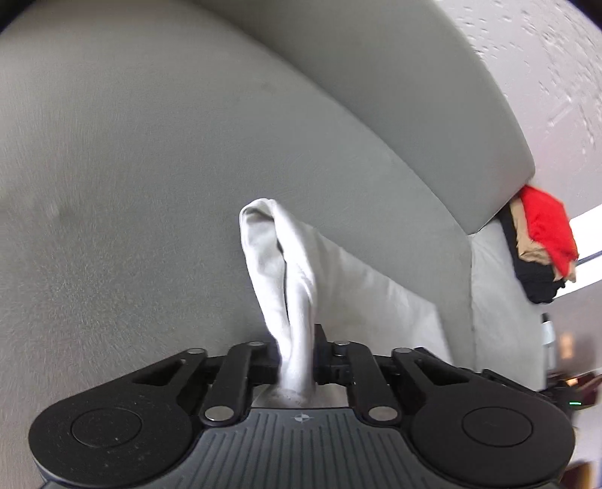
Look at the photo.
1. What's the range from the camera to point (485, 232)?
roughly 21.3 inches
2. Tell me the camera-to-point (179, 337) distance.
roughly 4.7 inches
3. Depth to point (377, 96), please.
roughly 15.2 inches
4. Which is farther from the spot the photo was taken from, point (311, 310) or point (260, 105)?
point (260, 105)
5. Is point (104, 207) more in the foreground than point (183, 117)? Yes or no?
yes
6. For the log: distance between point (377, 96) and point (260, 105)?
roughly 9.5 inches
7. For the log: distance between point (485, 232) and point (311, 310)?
roughly 23.2 inches
